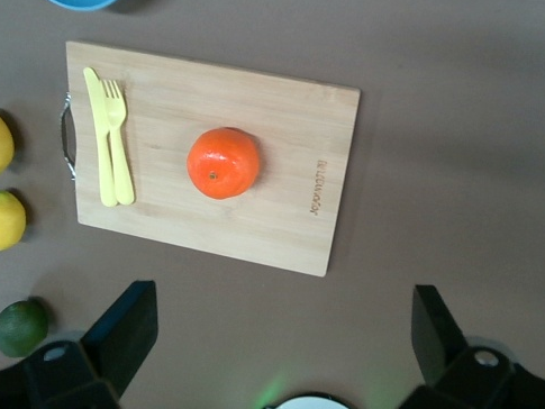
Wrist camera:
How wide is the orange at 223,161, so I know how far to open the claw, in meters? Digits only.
0.074
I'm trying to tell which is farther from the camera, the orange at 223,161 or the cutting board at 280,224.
cutting board
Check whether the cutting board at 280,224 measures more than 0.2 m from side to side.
yes
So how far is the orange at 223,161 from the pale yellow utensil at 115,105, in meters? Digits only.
0.155
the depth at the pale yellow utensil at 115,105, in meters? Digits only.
0.491
